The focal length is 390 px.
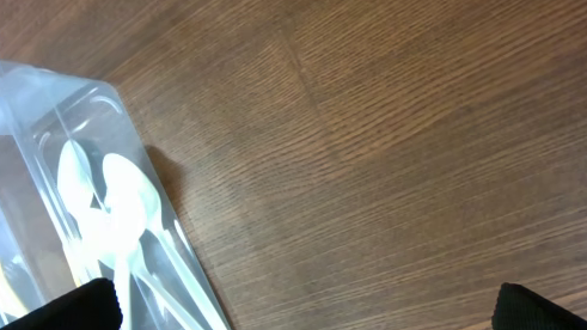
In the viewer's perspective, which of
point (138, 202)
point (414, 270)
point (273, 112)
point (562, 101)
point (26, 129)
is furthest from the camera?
point (26, 129)

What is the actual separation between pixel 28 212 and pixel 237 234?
206mm

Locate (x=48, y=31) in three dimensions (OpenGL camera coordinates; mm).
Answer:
(-202, 110, -322)

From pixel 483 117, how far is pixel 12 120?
0.332 meters

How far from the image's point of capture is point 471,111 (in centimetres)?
22.1

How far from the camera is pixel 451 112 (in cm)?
22.5

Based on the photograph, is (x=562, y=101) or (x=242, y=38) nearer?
(x=562, y=101)

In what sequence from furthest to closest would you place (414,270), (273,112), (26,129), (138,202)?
(26,129)
(138,202)
(273,112)
(414,270)

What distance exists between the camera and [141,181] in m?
0.287

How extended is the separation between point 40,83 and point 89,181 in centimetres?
8.2

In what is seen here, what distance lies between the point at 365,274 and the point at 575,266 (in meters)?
0.119

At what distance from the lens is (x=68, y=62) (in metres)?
0.318

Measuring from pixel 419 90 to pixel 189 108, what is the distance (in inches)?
6.31

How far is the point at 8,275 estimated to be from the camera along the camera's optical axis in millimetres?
364

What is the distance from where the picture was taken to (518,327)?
0.083m

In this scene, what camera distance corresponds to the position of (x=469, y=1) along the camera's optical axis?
0.708 ft

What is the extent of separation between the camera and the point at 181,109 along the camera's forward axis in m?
0.287

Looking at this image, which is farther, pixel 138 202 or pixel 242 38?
pixel 138 202

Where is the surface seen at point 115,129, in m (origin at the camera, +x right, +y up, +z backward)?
(-0.138, 0.028, -0.305)

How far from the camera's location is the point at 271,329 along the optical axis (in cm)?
27.9

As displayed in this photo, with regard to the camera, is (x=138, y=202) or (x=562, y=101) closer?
(x=562, y=101)

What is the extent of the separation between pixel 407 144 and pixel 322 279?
0.349 feet

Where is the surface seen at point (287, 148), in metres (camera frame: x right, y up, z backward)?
(-0.004, 0.011, -0.262)
